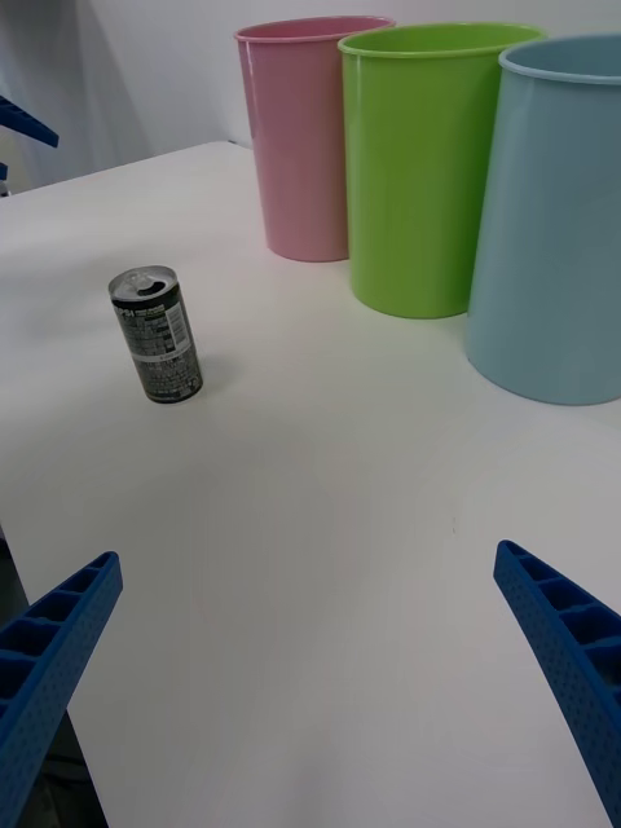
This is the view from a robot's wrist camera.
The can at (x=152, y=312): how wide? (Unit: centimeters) 4.7 centimeters
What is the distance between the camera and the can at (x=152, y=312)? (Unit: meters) 0.363 meters
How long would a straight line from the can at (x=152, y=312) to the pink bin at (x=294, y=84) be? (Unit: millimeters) 271 millimeters
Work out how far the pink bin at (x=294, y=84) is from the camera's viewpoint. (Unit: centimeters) 46.3 centimeters
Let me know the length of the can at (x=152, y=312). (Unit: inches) 4.2 inches
